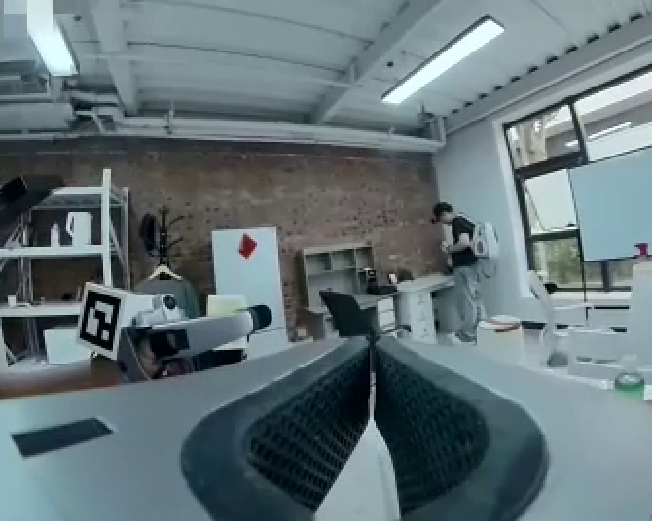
Find the distance between the point at x=123, y=16 and the camera.
[A] 1.38m
[B] 3.69m
[C] 2.26m
Answer: [A]
Is it the point at x=201, y=271 or the point at x=327, y=201 that's closer to the camera?
[A] the point at x=327, y=201
[B] the point at x=201, y=271
Answer: [B]
Let me check the distance from the point at x=201, y=271 to the point at x=470, y=325.
[A] 2.93m
[B] 6.21m
Answer: [A]
What is the distance between the camera and the point at x=399, y=55?
[A] 3.90m
[B] 2.10m
Answer: [B]
